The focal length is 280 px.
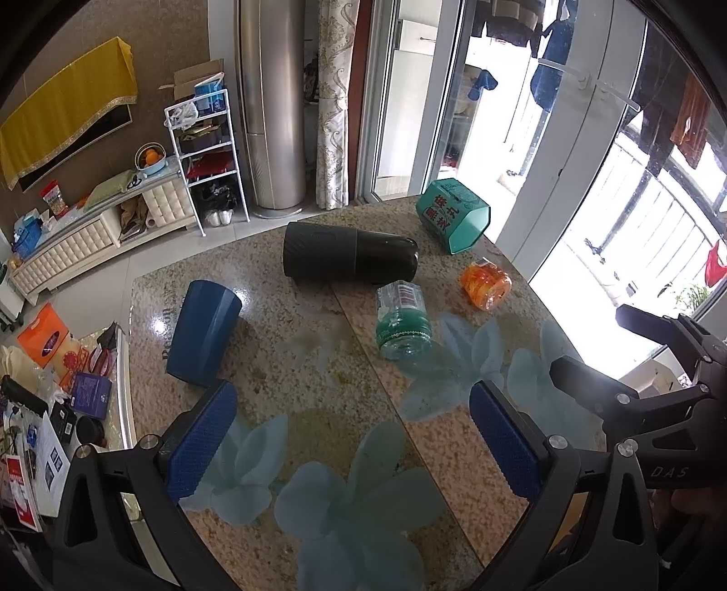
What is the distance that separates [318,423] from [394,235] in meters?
0.260

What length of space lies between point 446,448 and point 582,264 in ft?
5.806

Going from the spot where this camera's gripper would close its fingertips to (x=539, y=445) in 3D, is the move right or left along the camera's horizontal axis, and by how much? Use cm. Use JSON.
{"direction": "right", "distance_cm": 5.6}

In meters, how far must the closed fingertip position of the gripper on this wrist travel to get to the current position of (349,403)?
0.194

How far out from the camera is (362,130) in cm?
139.1

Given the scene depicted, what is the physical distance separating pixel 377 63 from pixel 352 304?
1413 millimetres

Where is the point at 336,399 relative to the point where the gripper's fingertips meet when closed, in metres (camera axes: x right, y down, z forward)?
(-0.025, 0.077, 0.178)

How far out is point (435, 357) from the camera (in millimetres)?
348

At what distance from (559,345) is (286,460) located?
0.434 meters

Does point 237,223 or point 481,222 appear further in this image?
point 237,223

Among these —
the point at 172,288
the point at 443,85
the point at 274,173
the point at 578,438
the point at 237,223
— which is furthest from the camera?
the point at 237,223

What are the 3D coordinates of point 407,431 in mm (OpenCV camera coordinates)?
(57, 146, 291)

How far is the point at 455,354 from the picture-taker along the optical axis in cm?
35.1

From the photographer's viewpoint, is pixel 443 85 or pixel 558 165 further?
pixel 443 85

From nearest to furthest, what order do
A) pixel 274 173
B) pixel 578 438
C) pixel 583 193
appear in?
pixel 578 438
pixel 583 193
pixel 274 173

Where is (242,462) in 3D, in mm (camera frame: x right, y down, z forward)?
(-128, 176, 254)

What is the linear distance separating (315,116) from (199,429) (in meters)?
1.691

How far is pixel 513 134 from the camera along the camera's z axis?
1683mm

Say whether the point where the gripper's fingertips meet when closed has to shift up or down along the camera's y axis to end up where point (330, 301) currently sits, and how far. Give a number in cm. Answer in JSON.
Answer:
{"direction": "up", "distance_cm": 3.6}

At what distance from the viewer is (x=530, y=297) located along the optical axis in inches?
16.60

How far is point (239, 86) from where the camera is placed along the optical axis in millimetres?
1025

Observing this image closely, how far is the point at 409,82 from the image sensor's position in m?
1.220

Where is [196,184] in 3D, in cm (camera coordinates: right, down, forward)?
(-97.6, -71.6, 138.0)

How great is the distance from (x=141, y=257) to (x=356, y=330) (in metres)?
1.779

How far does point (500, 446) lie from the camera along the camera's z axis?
0.082m

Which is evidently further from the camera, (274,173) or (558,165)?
(274,173)

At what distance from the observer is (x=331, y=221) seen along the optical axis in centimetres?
48.6
